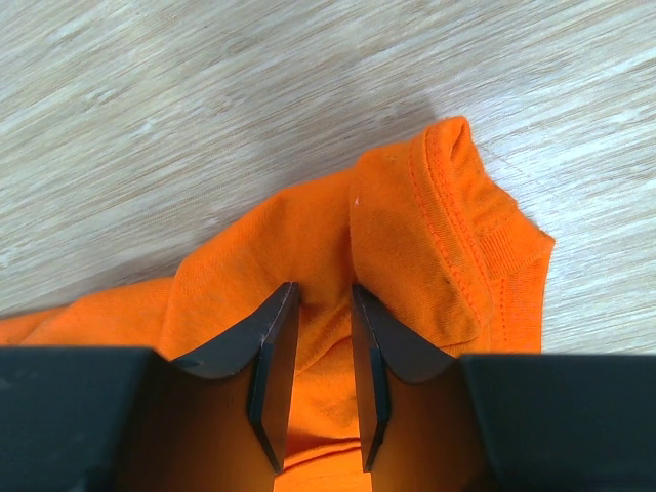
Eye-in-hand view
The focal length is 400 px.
Which of the spot at pixel <342, 439> and the orange t-shirt at <267, 236> is the camera farther from?

spot at pixel <342, 439>

I want to know how far the ribbed collar at <450, 236> is from the camera. Measure in millimetres.

106

Tell me how far into the scene the spot at pixel <71, 414> sits, measured from the camera. Measure in millimetres.

31

Between the spot at pixel <211, 19> and the spot at pixel <453, 222>, which is further from where the shot was taken?

spot at pixel <211, 19>

Camera distance of the spot at pixel <300, 360> (millimetres)?

150

